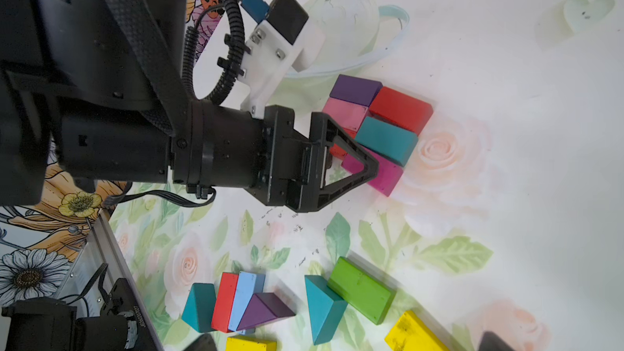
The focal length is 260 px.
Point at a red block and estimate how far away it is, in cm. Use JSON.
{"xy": [396, 107], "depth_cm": 27.5}
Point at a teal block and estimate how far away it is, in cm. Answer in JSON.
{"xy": [327, 306], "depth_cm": 23.3}
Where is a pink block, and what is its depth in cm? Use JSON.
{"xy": [382, 183], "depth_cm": 26.6}
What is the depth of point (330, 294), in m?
0.240
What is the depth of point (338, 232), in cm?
28.1
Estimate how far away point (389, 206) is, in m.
0.262
